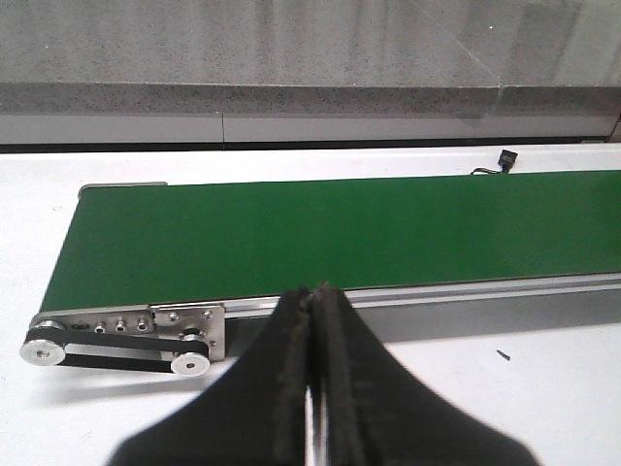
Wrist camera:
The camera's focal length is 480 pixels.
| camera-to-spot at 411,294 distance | 388 mm |
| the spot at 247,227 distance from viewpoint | 427 mm |
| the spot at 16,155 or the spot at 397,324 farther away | The spot at 16,155 |
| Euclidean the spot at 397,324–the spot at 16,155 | 510 mm |
